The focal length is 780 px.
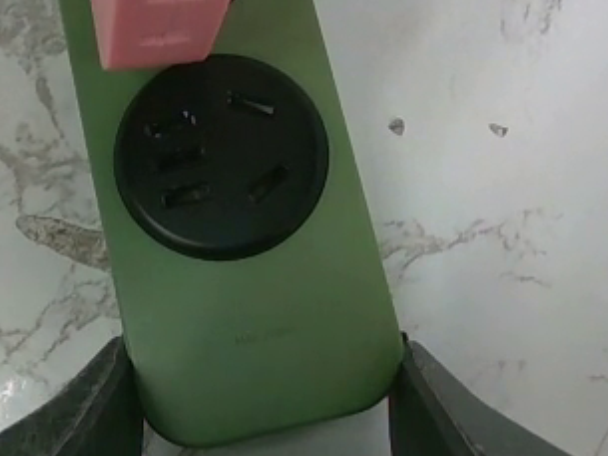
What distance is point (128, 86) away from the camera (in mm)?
137

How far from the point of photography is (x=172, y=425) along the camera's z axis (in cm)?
12.5

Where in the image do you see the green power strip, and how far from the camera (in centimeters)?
(244,311), 12.9 centimeters

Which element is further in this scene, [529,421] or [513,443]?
[529,421]

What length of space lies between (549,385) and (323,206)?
0.066 meters

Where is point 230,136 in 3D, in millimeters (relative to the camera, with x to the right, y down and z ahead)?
(-12, -15, 131)

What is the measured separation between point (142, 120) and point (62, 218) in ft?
0.131

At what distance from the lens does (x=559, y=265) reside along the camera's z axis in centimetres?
16.9

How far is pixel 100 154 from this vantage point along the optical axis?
0.135m

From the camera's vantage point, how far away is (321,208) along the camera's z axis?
0.135 meters

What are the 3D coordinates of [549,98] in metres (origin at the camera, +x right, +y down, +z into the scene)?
(0.055, -0.029, 0.177)

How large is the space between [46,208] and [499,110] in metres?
0.100

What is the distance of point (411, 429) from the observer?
11.7 centimetres

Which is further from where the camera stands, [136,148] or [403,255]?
[403,255]

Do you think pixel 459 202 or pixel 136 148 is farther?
pixel 459 202

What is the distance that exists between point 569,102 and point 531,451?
0.351 ft

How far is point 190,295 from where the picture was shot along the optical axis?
0.129 meters

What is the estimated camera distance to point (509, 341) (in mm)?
164
